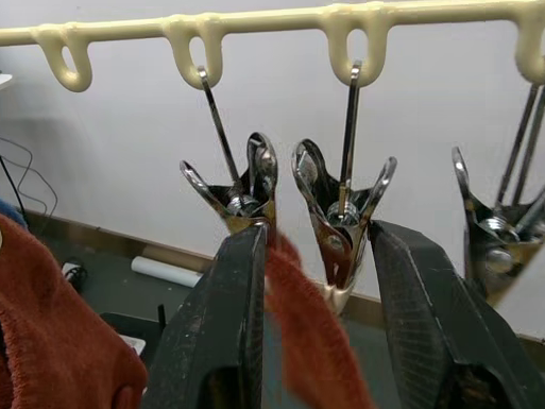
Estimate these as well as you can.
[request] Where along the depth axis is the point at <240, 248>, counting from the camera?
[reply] 8.7 cm
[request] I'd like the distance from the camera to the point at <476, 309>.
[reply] 6.9 cm
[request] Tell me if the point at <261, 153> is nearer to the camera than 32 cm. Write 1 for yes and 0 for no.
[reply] 1
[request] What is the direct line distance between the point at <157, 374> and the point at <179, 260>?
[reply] 121.2 cm
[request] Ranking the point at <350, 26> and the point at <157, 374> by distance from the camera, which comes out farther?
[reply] the point at <350, 26>
